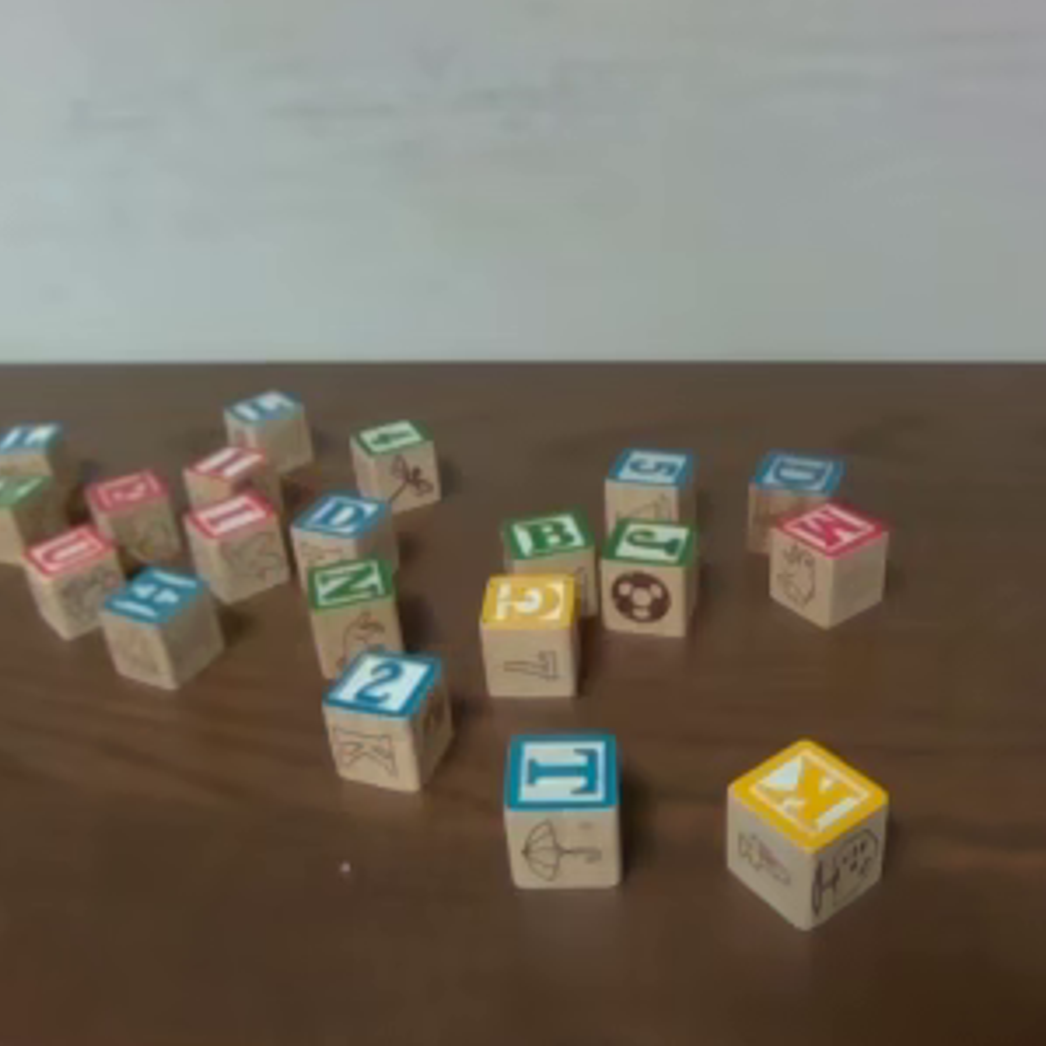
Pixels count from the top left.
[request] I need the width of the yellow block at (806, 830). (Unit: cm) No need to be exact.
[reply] 4 cm
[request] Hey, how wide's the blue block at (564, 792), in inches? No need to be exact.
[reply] 1 in
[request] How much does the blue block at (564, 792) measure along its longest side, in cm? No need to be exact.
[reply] 4 cm
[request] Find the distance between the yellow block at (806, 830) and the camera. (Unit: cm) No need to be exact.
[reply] 28 cm
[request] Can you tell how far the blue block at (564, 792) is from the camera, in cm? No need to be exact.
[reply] 30 cm
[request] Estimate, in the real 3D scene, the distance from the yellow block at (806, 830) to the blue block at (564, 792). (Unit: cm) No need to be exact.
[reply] 6 cm
